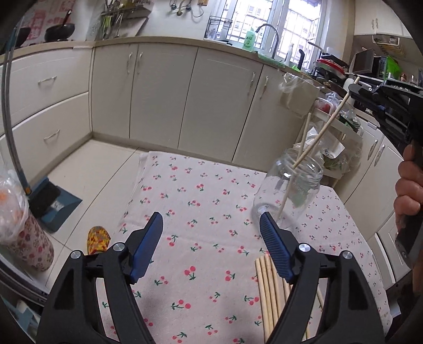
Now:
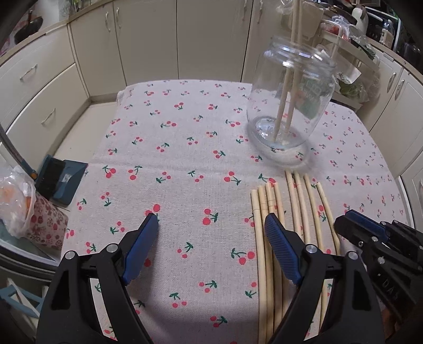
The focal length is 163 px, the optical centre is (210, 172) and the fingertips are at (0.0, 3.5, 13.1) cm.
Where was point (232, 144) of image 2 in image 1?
[241, 225]
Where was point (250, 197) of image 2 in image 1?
[254, 263]
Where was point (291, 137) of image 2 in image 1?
[282, 220]
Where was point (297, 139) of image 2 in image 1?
[286, 221]
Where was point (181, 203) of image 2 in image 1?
[211, 266]
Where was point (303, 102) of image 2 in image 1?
[295, 194]
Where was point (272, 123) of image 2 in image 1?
[268, 208]
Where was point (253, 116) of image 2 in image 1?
[256, 202]
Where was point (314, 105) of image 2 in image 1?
[302, 196]
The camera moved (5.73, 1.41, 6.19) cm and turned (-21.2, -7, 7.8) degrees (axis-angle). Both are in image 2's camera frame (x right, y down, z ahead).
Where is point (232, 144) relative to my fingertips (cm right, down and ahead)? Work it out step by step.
In image 1: (241, 225)
Lens distortion: too large to triangulate
Depth by eye ≈ 17.7 cm
Right of the camera = (x - centre x) × depth / focal length = (232 - 210) × 17.7 / 163 = 2.4 cm
Down from the camera = (y - centre y) × depth / focal length = (144 - 172) × 17.7 / 163 = -3.0 cm
Offset = (right, down, depth) - fingertips = (2.4, -3.0, 17.7) - (0.0, 3.5, 13.1) = (2.4, -6.5, 4.6) cm
Is that point where the fingertips would close? no
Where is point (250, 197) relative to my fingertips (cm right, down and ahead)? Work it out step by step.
In image 1: (254, 263)
Lens distortion: too large to triangulate
Depth by eye ≈ 14.2 cm
Right of the camera ≈ 3.6 cm
Down from the camera ≈ 2.3 cm
Offset = (right, down, depth) - fingertips = (3.6, 2.3, 14.2) - (0.0, 3.5, 13.1) = (3.6, -1.2, 1.1) cm
Is that point where the fingertips would close? maybe
